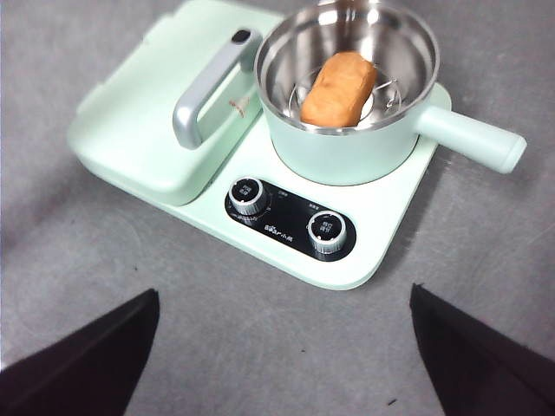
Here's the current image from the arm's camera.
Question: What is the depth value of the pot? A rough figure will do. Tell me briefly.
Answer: About 336 mm.

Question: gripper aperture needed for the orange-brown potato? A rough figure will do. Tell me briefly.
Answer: roughly 46 mm

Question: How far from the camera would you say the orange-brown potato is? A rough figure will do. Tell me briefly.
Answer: 327 mm or so.

